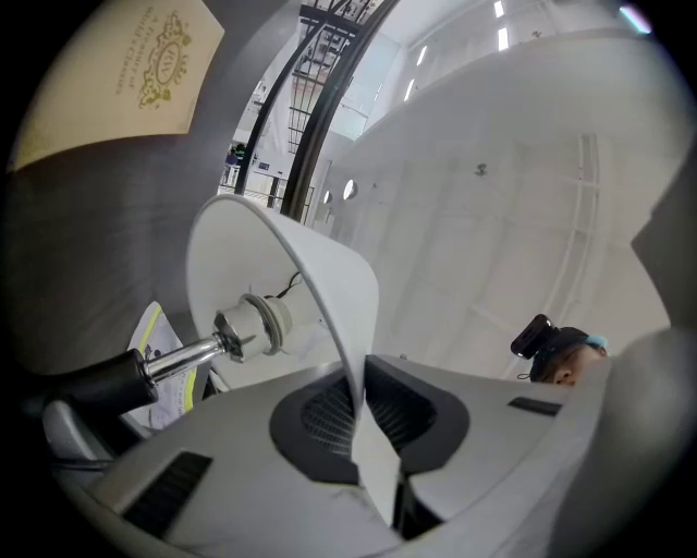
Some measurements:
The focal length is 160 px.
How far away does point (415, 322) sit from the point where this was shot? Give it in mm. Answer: 2848 mm
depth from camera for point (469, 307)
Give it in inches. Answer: 79.8 in
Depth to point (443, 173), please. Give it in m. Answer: 2.255 m
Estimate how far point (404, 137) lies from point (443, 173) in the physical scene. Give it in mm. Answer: 1399 mm
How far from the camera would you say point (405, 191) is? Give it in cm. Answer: 296.5 cm
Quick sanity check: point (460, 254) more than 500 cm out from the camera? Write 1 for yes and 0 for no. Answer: 0
